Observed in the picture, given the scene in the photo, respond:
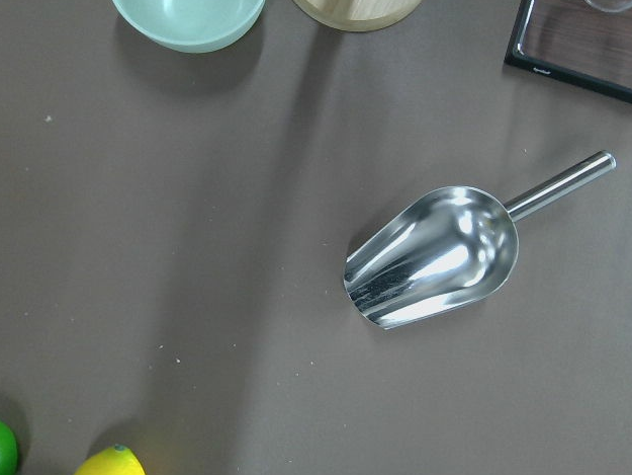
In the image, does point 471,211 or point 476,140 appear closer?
point 471,211

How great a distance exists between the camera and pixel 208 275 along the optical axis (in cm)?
41.8

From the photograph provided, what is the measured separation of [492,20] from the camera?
0.44m

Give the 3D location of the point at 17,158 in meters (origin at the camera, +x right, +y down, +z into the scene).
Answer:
(-0.269, -0.071, 0.422)

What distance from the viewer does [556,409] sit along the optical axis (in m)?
0.42

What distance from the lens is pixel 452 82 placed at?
43.3cm

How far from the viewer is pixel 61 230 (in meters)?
0.42

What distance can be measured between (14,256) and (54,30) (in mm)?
209

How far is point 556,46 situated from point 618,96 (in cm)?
7.4

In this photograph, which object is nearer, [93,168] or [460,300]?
[460,300]

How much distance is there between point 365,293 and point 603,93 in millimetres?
291

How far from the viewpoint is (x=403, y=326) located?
0.42 meters

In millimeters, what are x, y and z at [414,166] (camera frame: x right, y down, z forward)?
(90, -65, 427)

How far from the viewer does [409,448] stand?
412mm

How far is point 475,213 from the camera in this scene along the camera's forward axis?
1.295 feet

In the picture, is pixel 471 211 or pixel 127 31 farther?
pixel 127 31

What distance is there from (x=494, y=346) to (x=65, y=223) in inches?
15.76

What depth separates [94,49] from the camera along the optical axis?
42.9 centimetres

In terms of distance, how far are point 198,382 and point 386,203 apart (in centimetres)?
23.1

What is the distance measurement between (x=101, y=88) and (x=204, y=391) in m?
0.29

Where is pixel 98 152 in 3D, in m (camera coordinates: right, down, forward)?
(-0.196, -0.077, 0.423)
